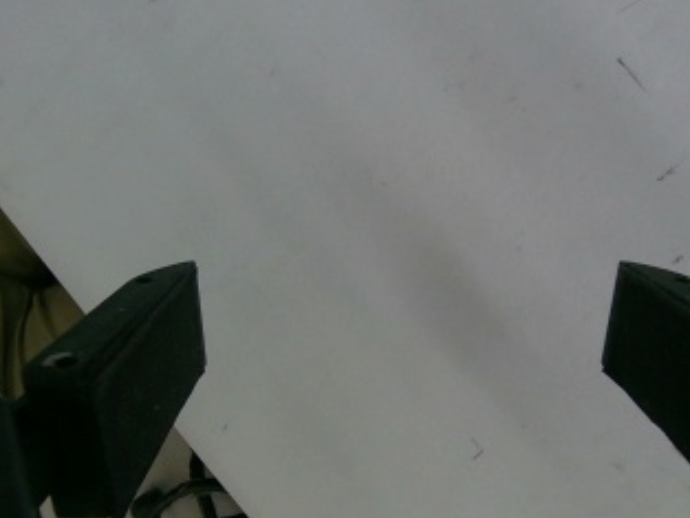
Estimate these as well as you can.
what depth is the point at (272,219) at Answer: 8.0 inches
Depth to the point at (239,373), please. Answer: 8.3 inches
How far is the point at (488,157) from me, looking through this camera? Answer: 7.2 inches
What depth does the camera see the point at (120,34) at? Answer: 8.3 inches
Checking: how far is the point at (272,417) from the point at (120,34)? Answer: 7.1 inches
